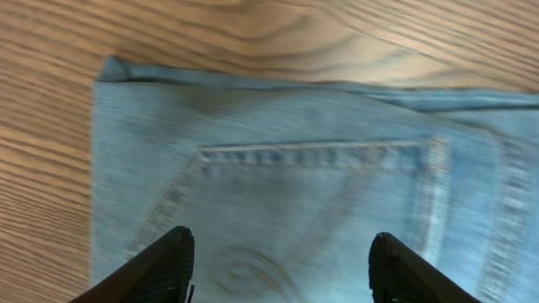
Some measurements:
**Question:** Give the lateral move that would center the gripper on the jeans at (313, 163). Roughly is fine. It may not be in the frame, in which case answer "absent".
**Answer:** My estimate is 2 cm right.

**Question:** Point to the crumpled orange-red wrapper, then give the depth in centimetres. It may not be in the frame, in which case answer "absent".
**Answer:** absent

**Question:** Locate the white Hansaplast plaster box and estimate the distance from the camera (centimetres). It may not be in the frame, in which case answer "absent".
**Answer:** absent

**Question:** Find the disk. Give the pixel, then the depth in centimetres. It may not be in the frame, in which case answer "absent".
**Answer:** absent

